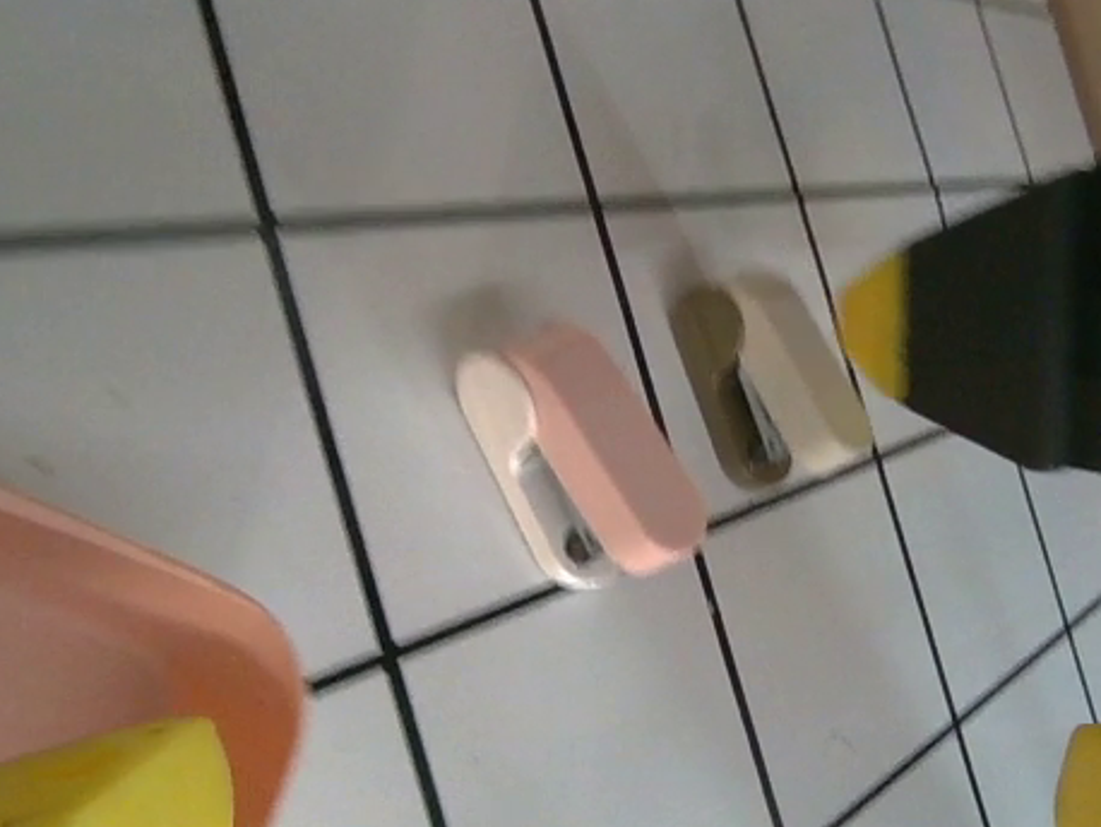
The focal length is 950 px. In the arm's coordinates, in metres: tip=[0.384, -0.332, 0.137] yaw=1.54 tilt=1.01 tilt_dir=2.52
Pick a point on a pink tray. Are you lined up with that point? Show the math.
Pink tray: at (85, 609)
Where the gripper would land if it went straight down: (296, 752)
Offset right in the image ≈ -0.029 m
Offset up in the image ≈ 0.023 m
Image right, in the arm's axes = (cos(yaw), sin(yaw)) = (cos(1.54), sin(1.54)) = (0.031, 1.000)
Image up, in the arm's axes = (-sin(yaw), cos(yaw)) = (-1.000, 0.031)
Move = offset right × image right + offset up × image up = -0.029 × (0.031, 1.000) + 0.023 × (-1.000, 0.031) = (-0.024, -0.028) m
Goal = tip + move = (0.384, -0.332) + (-0.024, -0.028) = (0.360, -0.360) m
Length of the move = √((-0.024)² + (-0.028)²) = 0.037 m
Lined up (within 0.02 m)? 0.037 ≥ 0.02, so no
